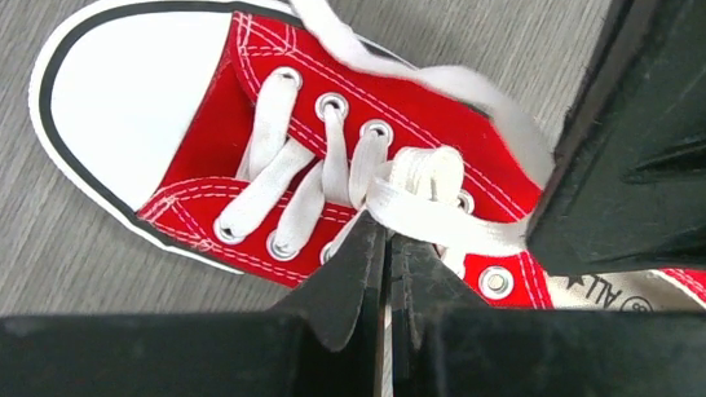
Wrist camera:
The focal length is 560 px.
Q1. If the camera panned right, would the white toe cap at (139, 66)'s distance from the centre of the view grow?
a) yes b) no
A1. a

Q2. Would shoving the white toe cap at (139, 66) leftward bring it closer to the middle of the picture?
a) no b) yes
A2. a

